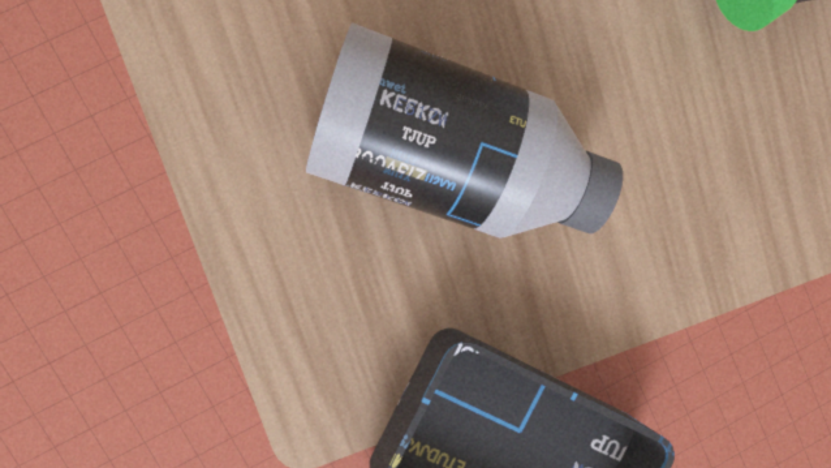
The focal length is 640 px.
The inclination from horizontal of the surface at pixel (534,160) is 1°.
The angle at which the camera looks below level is 81°.
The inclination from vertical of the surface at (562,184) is 55°.
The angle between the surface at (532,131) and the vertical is 71°.
